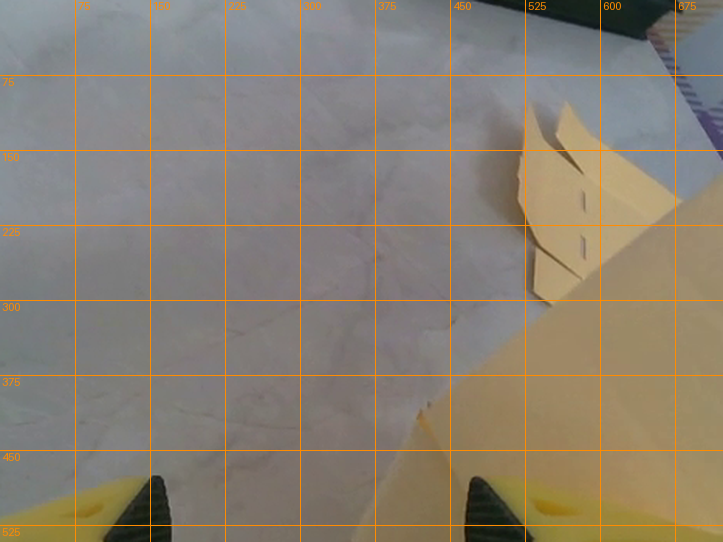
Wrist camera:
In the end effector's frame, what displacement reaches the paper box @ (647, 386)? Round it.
right by 6 cm, up by 1 cm, forward by 1 cm
